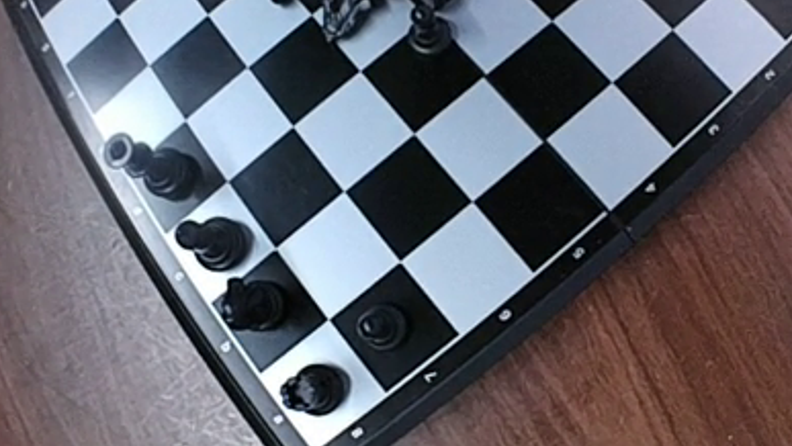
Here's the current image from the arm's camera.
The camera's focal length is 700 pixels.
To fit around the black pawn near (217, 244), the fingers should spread 18 mm.
